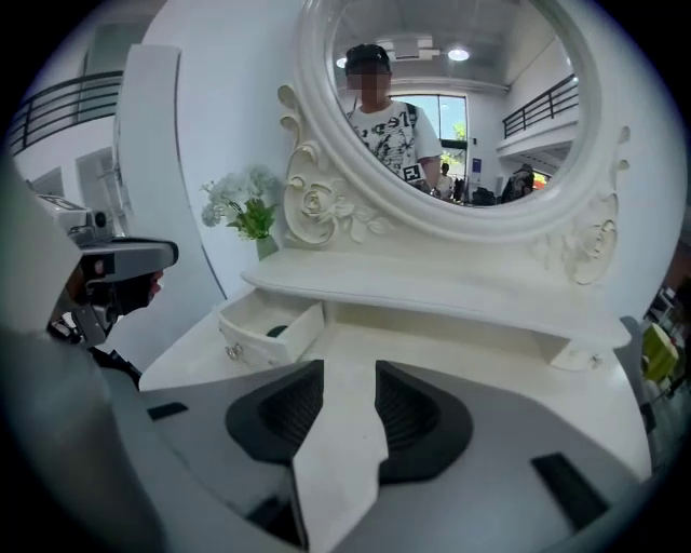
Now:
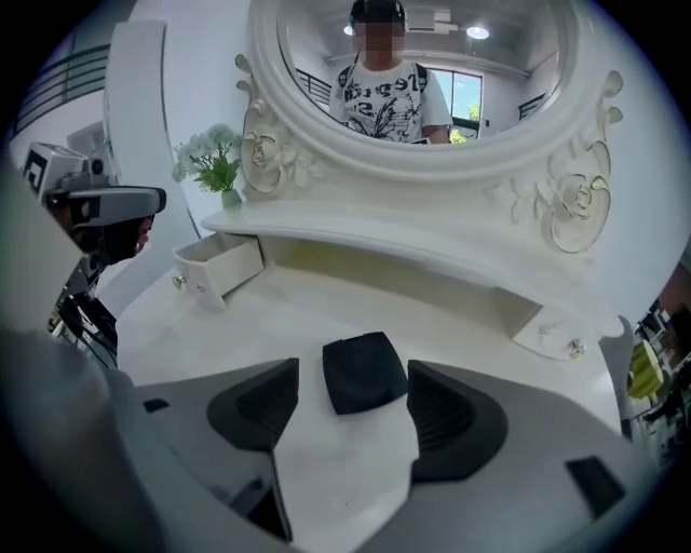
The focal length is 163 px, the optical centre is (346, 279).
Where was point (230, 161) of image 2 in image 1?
[267, 205]
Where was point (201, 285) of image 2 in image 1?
[275, 361]
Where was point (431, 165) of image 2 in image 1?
[489, 230]
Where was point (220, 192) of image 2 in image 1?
[256, 239]
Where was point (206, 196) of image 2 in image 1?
[226, 235]
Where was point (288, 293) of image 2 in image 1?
[365, 354]
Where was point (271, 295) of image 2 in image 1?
[347, 359]
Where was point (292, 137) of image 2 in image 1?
[350, 189]
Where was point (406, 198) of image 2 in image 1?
[463, 255]
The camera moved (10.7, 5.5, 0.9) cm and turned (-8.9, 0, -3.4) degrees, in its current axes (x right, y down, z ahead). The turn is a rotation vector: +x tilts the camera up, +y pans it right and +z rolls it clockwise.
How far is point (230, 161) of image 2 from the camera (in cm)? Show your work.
Same point in image 1: (267, 205)
Lens distortion: too large to triangulate
Depth: about 28.9 cm
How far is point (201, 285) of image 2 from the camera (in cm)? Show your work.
Same point in image 1: (275, 361)
Lens distortion: too large to triangulate
Depth: about 18.0 cm
